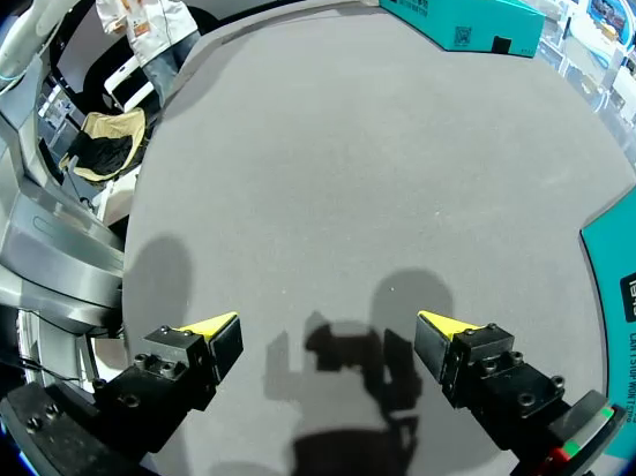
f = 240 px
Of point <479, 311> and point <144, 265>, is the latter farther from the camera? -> Yes
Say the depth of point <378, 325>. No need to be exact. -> Point <378, 325> has a depth from the camera of 199 millimetres.
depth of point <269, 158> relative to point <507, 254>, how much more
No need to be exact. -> Point <269, 158> is farther from the camera than point <507, 254> by 98 millimetres.
